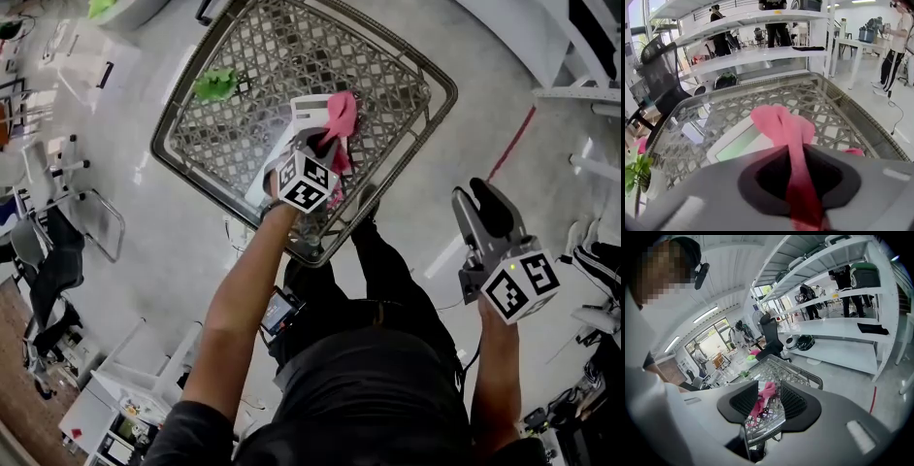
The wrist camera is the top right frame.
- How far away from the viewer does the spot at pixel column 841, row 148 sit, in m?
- 0.131 meters
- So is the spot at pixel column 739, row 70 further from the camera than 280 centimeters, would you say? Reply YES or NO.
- NO
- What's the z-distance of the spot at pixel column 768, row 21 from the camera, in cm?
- 87.8 centimeters
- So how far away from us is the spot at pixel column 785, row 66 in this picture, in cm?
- 148.9 centimeters
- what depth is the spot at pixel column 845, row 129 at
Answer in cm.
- 15.1 centimeters
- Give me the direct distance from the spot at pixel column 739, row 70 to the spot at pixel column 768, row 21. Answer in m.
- 0.915 meters
